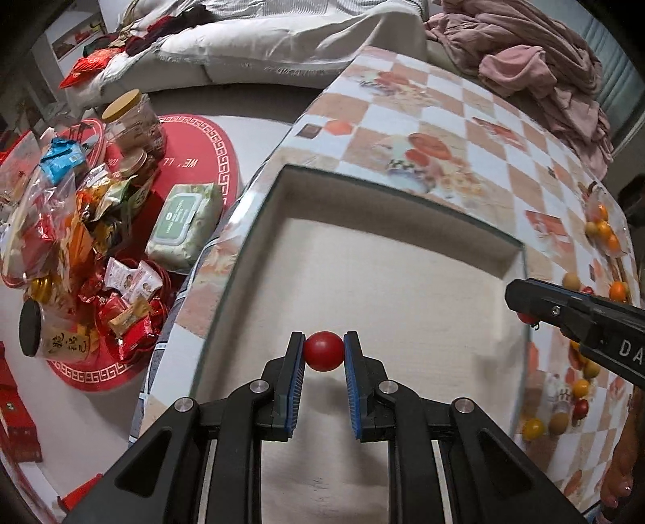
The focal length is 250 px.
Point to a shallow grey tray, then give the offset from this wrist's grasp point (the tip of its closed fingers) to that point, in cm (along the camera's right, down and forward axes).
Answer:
[387,278], offset (4.6, -3.3, 4.7)

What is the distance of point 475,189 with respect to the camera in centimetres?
21.9

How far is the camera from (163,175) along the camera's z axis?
1.475 ft

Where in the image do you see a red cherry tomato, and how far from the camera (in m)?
(323, 356), 0.111 m

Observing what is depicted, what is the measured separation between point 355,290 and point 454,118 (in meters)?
0.300

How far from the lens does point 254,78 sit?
2.833 ft

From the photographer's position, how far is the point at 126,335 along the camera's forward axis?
291 mm

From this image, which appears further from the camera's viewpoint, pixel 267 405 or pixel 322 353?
pixel 322 353

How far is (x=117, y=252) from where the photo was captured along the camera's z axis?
31.7 cm

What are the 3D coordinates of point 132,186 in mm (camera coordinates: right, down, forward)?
(-358, -165, 338)

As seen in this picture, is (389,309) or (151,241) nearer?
(389,309)

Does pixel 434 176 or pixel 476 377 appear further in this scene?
pixel 434 176

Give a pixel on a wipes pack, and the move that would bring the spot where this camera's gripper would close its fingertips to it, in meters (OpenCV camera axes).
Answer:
[184,221], offset (-0.220, -0.118, 0.207)

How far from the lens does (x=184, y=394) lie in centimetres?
14.5

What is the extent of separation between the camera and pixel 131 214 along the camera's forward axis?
0.322 meters

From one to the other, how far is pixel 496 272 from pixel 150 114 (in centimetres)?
73.4

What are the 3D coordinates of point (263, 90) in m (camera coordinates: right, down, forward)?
(-0.349, -1.047, 1.092)

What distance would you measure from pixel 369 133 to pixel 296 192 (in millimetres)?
124

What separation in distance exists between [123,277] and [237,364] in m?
0.320

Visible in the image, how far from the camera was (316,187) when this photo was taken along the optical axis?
182mm
